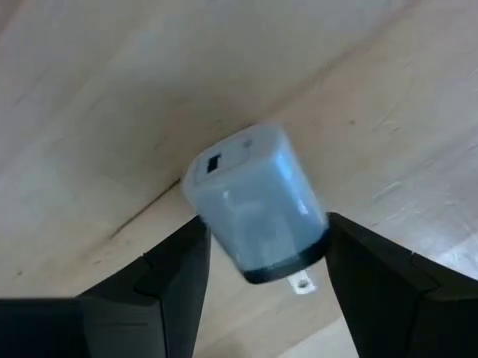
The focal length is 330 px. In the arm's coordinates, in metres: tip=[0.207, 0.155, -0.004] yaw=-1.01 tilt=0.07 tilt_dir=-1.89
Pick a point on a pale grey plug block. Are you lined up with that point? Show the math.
Pale grey plug block: at (259, 214)
Spot straight below the gripper: (273, 230)
Error right in the image ~ -0.007 m
Error up in the image ~ 0.015 m
Image right, in the arm's axes = (cos(yaw), sin(yaw)) = (cos(-1.01), sin(-1.01)) = (0.532, -0.847)
Image up, in the arm's axes = (-sin(yaw), cos(yaw)) = (0.847, 0.532)
Move = error right * image right + error up * image up = -0.007 * (0.532, -0.847) + 0.015 * (0.847, 0.532) = (0.009, 0.014) m
New position = tip + move = (0.207, 0.155) + (0.009, 0.014) = (0.216, 0.169) m
Distance to move = sqrt(0.009**2 + 0.014**2) = 0.017 m
Lined up (within 0.02 m)? 0.017 < 0.02, so yes
